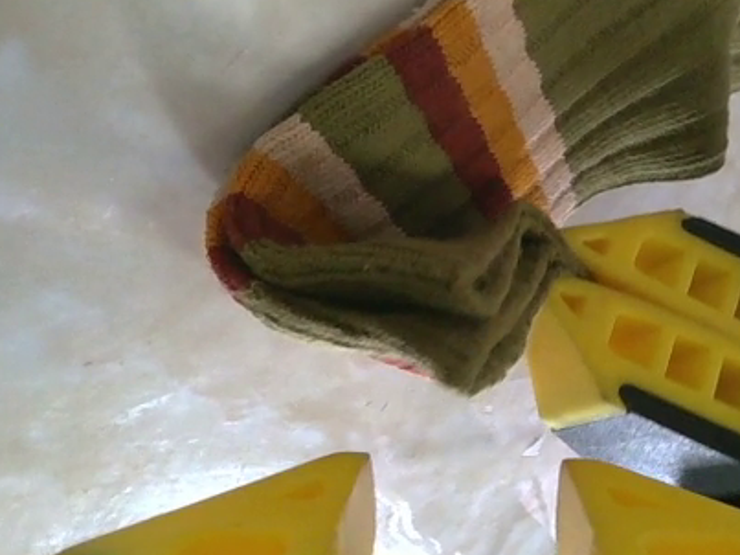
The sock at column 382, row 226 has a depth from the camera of 6 inches.
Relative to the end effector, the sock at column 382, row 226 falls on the left.
